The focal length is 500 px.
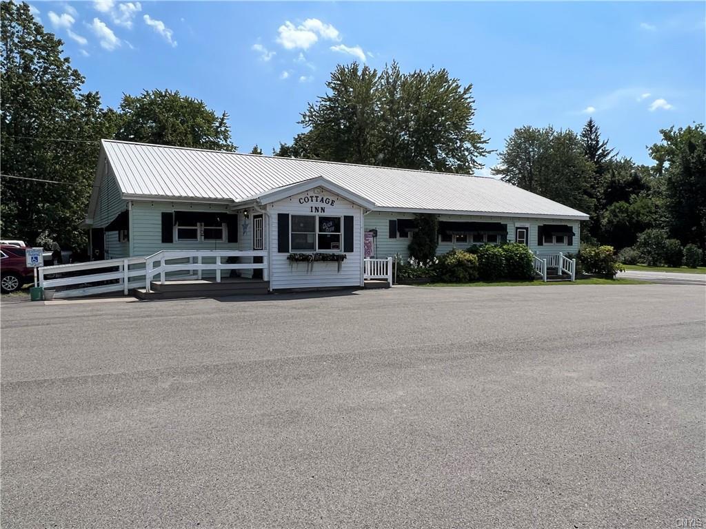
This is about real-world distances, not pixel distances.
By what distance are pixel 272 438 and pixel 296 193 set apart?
12180mm

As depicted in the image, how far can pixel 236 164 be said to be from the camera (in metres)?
21.9

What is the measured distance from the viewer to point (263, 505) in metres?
3.01

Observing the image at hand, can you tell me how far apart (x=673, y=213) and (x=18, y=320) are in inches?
1797

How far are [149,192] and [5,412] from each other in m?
12.4

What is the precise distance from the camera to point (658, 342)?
815cm

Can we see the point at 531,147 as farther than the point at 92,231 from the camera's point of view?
Yes

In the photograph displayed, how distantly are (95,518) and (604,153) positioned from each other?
228ft

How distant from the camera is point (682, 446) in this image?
399 centimetres

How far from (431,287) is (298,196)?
19.4 feet

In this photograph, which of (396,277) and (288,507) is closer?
(288,507)

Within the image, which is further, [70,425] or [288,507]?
[70,425]

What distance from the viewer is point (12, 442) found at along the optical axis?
3889mm

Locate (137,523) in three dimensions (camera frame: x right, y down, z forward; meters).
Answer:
(-1.21, 1.46, 2.82)

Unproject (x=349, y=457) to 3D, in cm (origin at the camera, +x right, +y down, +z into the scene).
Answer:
(-2, 142, 369)

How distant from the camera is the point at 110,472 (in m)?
3.42

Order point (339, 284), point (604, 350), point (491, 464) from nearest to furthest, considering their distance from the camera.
1. point (491, 464)
2. point (604, 350)
3. point (339, 284)

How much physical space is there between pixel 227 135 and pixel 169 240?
3292cm

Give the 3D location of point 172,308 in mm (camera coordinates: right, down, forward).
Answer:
(-4096, 1006, 11375)

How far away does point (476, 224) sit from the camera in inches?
907

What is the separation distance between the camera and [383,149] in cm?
4191

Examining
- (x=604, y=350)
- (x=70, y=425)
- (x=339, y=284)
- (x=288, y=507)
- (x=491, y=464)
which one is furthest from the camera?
(x=339, y=284)

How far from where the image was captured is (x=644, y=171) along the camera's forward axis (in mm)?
62000
